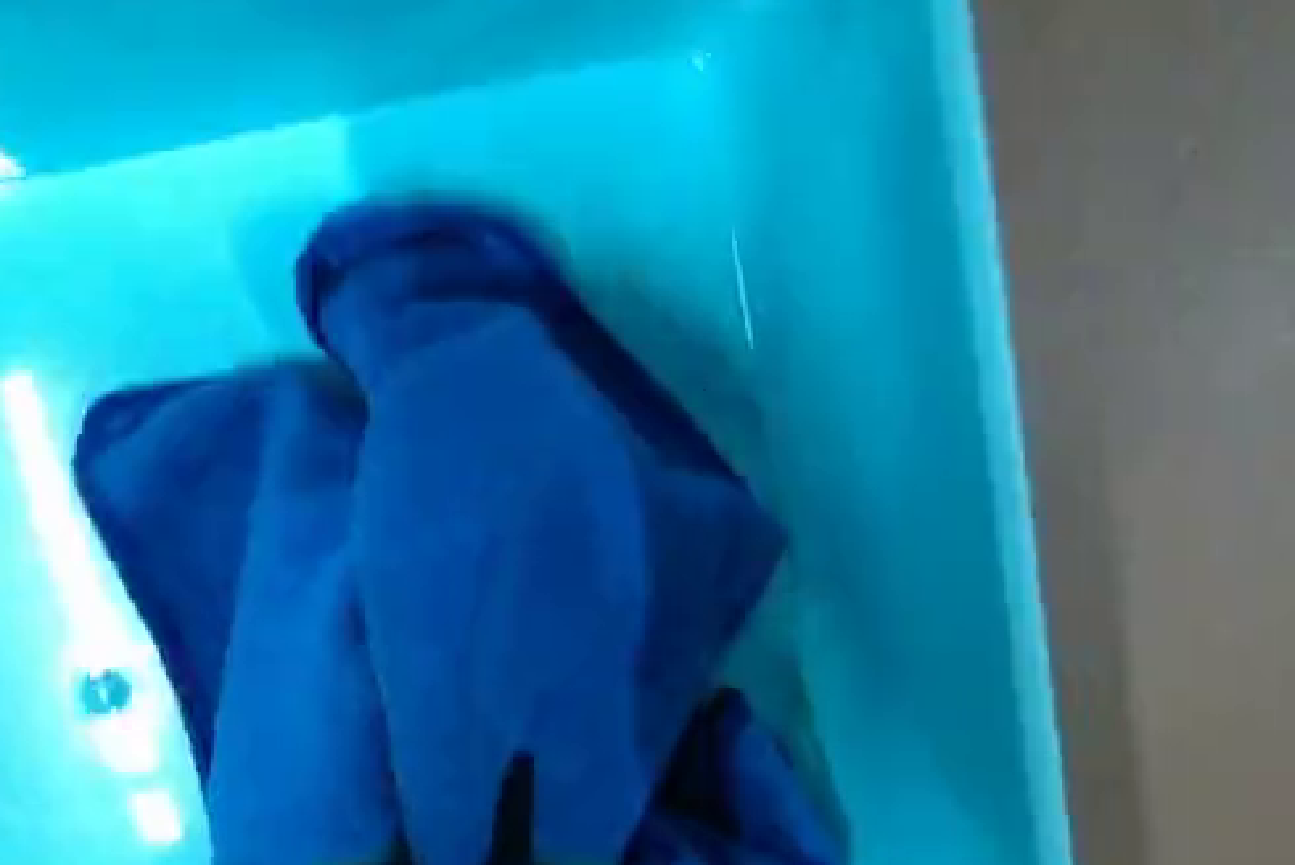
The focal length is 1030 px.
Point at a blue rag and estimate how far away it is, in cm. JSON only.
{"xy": [447, 546], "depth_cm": 14.8}
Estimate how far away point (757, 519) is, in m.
0.197
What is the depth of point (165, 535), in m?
0.207
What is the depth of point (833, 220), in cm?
17.0
